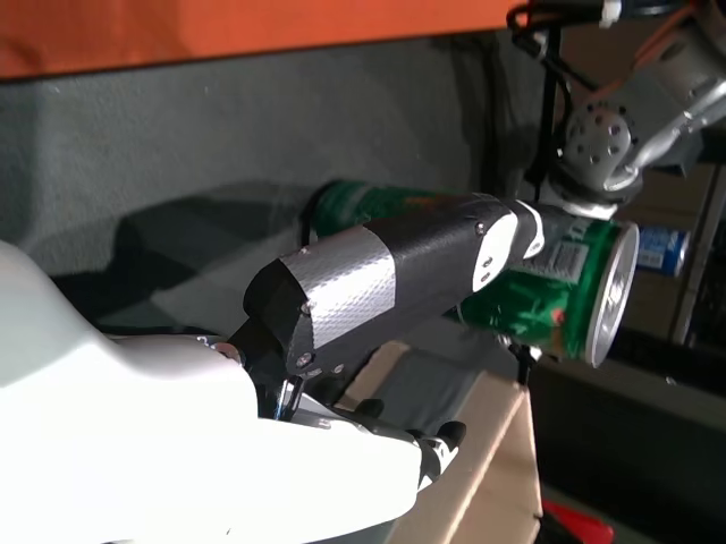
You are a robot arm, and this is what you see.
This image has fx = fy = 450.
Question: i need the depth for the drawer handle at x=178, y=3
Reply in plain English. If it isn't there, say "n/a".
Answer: n/a

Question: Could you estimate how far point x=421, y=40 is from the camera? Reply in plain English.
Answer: Somewhere near 0.222 m.

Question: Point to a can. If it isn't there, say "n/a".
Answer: x=546, y=295

